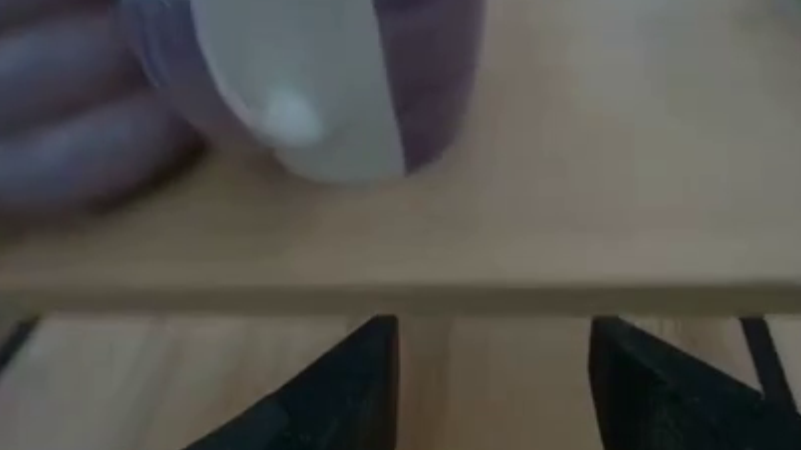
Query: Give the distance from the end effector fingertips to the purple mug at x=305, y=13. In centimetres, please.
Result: 8.1
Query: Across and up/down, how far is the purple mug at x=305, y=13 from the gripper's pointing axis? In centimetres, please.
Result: left 4.0, up 5.4
